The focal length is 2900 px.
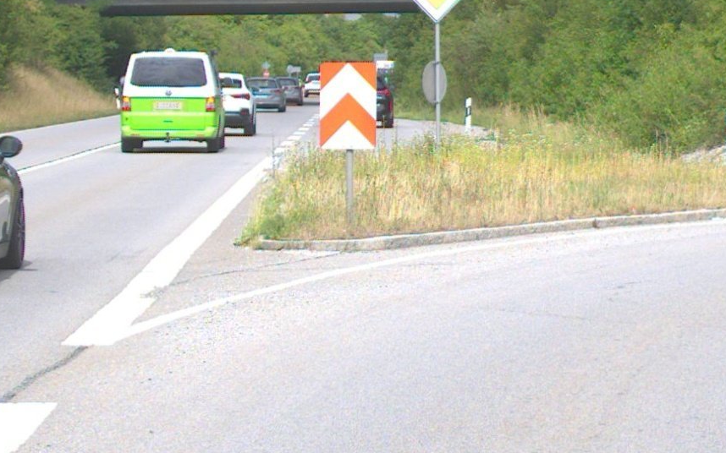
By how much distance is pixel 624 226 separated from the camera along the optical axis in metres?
27.5

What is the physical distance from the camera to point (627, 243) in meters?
25.0

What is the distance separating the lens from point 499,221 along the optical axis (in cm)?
2614

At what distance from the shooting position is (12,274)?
21.4m

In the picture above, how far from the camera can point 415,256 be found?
23.3 metres

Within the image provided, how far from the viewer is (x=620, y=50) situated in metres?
74.3
